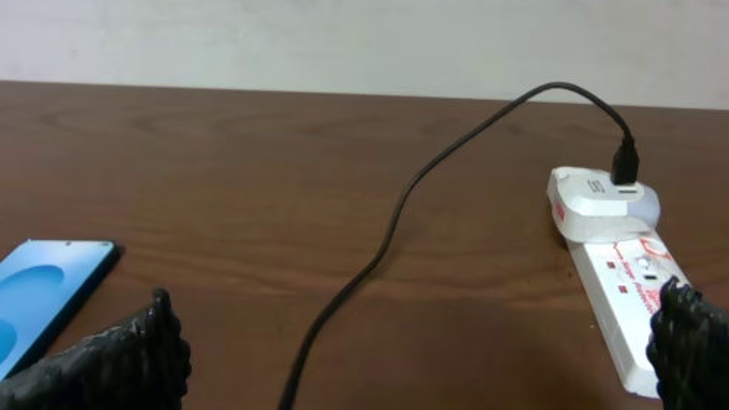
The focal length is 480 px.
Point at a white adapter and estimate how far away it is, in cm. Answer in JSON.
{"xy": [606, 214], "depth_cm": 32.6}
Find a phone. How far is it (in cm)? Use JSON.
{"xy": [8, 318], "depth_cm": 29.1}
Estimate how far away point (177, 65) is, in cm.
61.2
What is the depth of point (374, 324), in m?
0.305
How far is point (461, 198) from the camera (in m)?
0.426
